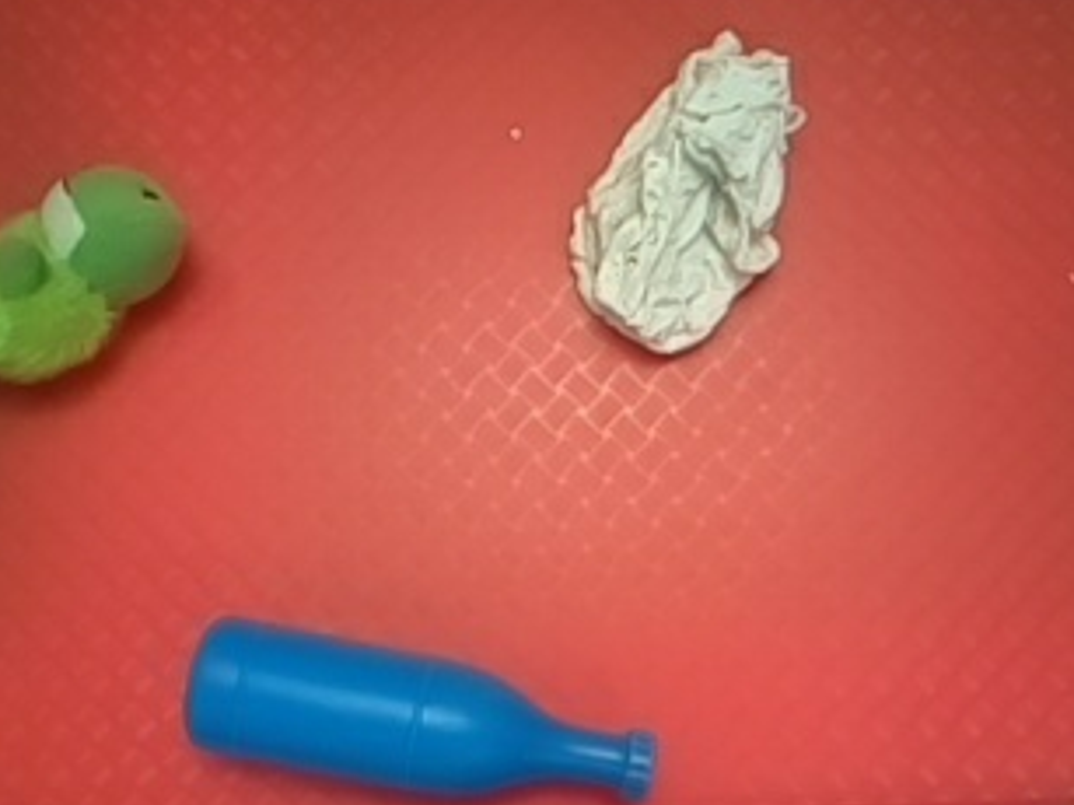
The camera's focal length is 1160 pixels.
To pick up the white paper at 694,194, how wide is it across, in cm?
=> Approximately 5.3 cm
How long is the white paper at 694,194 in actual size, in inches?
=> Approximately 3.2 in
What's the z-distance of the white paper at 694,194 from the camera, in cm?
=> Approximately 30.2 cm
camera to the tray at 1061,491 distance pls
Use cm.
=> Approximately 30.4 cm
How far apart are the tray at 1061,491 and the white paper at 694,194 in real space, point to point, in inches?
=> Approximately 4.9 in
